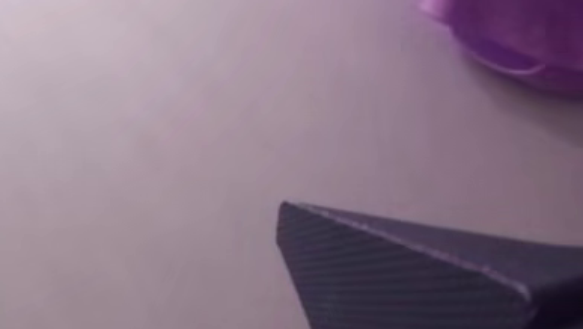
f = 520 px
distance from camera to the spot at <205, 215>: 20.2 cm.
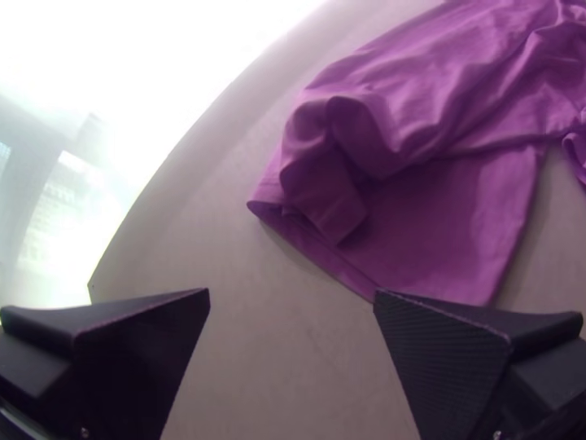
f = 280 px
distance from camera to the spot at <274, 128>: 31.0 cm.
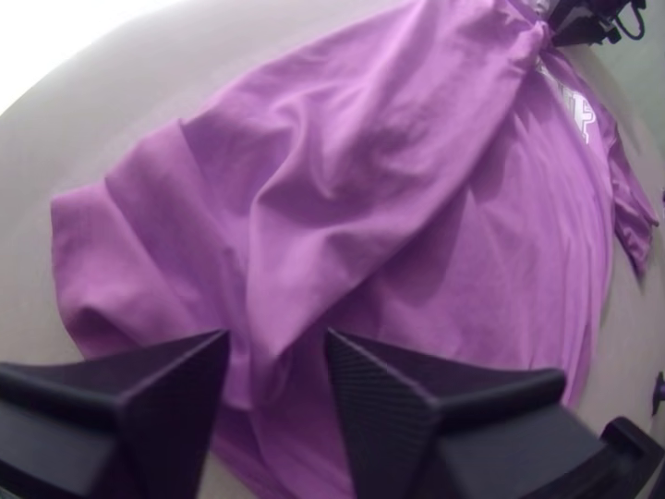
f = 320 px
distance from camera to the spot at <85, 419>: 3.1 cm.
